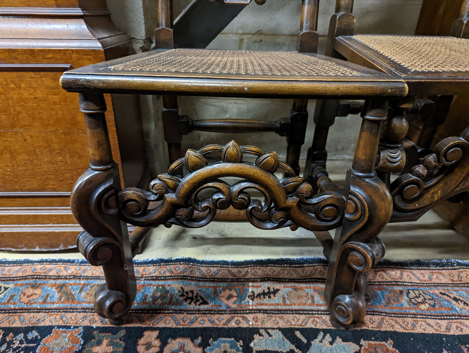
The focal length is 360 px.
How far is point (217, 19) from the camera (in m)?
0.850
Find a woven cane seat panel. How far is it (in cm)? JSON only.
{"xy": [236, 63], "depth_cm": 61.1}
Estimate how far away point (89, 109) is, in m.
0.509
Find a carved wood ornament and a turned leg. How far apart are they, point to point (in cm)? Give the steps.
Carved wood ornament: pixel (236, 195), depth ~ 55.0 cm
Turned leg: pixel (104, 218), depth ~ 56.4 cm
Offset in the image plane ~ 20.9 cm
Depth offset = 56.4 - 55.0 = 1.4 cm
Distance = sqrt(offset in the image plane**2 + depth offset**2) = sqrt(20.9**2 + 1.4**2) = 20.9 cm
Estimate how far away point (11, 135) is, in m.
0.736
